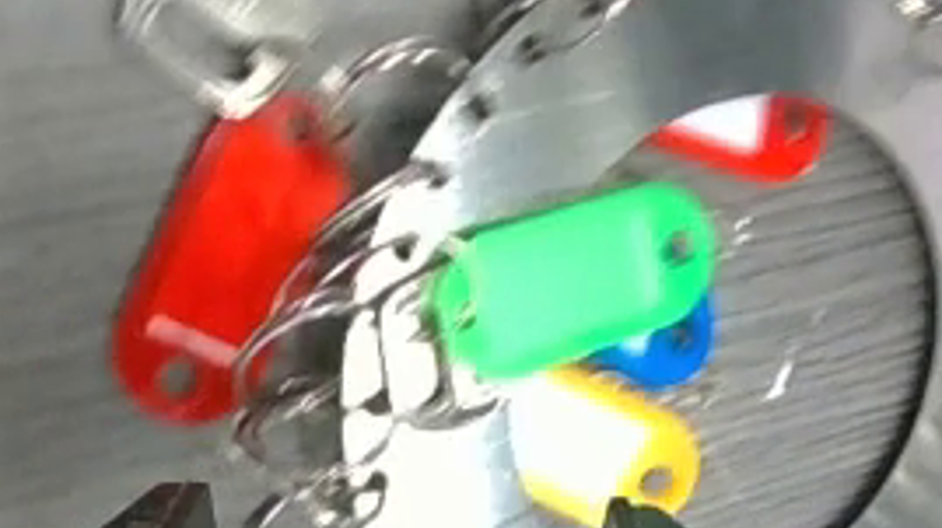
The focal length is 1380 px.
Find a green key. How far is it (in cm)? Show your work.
Location: (565, 284)
Opposite edges: (554, 207), (595, 348)
Apparent span = √((595 − 554)² + (348 − 207)²) = 147 px
Actual span ≈ 2.2 cm
Depth = focal length × actual span / apparent span = 1380 × 2.2 / 147 = 20.7 cm
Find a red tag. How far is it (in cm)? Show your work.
Location: (260, 190)
Opposite edges: (144, 406), (309, 102)
Apparent span = √((309 − 144)² + (406 − 102)²) = 346 px
Actual span ≈ 4.9 cm
Depth = focal length × actual span / apparent span = 1380 × 4.9 / 346 = 19.5 cm
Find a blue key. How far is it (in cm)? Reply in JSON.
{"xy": [656, 358], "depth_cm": 21.9}
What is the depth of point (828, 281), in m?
0.236
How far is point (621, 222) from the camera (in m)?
0.205
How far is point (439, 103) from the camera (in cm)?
20.2
